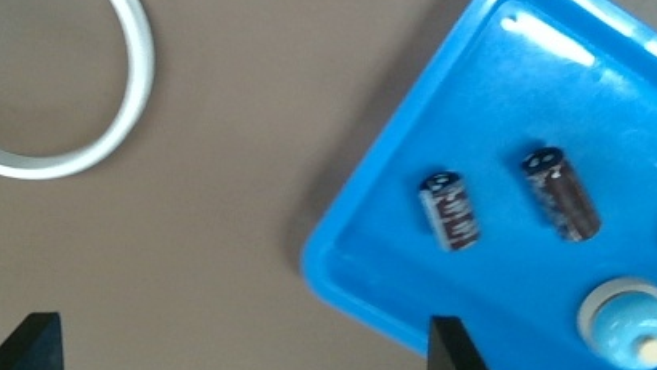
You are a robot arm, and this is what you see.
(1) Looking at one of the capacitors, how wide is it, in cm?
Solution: 2.9 cm
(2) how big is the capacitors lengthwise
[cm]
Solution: 5.2 cm
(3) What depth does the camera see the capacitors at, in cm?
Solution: 40.8 cm
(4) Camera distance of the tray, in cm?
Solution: 45.2 cm
